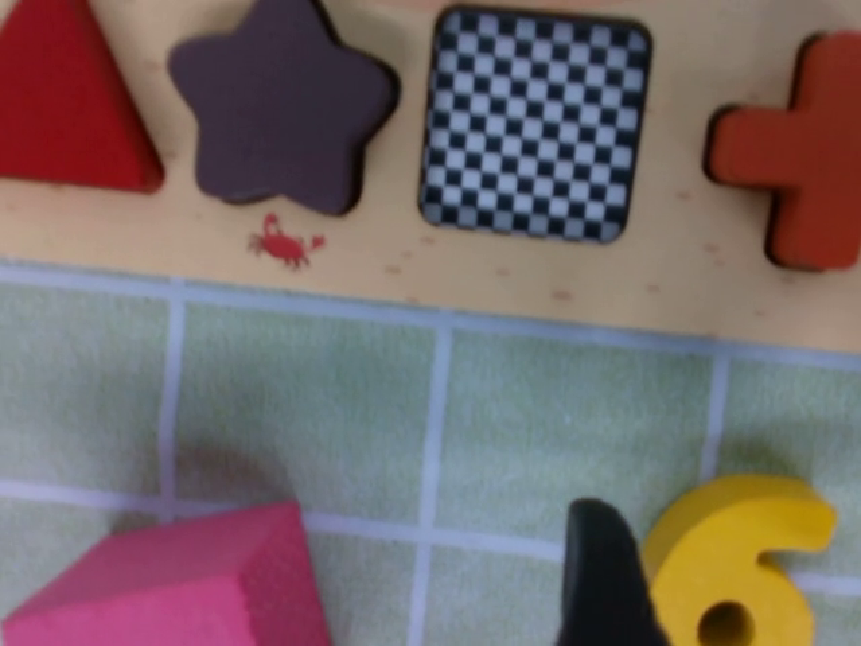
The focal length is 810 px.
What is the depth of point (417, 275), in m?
0.144
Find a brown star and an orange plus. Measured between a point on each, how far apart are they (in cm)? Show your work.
Brown star: pixel (288, 104), depth ~ 13.4 cm
Orange plus: pixel (799, 151), depth ~ 12.8 cm
Difference in the image plane ~ 8.1 cm
Depth difference = 13.4 - 12.8 = 0.6 cm
Distance = sqrt(difference in the image plane**2 + depth difference**2) = sqrt(8.1**2 + 0.6**2) = 8.1 cm
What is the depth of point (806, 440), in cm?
15.3
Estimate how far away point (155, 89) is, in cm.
14.1
